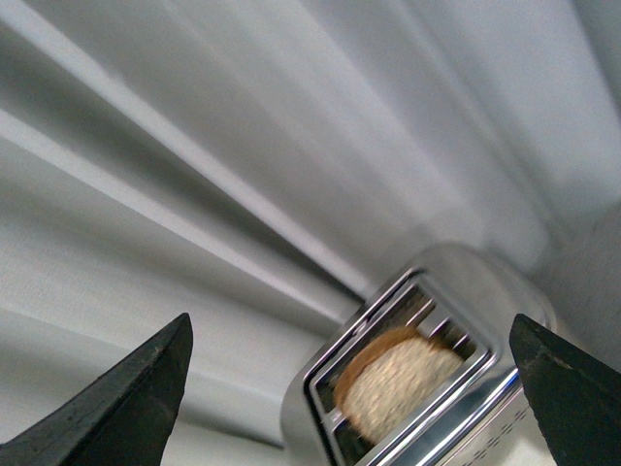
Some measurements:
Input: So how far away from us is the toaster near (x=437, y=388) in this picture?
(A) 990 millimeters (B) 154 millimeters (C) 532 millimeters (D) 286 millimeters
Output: (D) 286 millimeters
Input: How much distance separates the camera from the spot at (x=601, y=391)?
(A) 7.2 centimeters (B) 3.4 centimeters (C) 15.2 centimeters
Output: (A) 7.2 centimeters
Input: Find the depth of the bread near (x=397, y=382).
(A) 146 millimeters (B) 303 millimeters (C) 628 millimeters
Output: (B) 303 millimeters
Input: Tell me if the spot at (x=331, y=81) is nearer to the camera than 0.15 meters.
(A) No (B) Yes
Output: (A) No
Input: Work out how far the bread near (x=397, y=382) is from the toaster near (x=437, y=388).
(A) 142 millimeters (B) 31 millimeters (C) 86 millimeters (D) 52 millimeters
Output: (B) 31 millimeters
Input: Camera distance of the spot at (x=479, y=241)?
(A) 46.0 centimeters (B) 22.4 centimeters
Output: (A) 46.0 centimeters
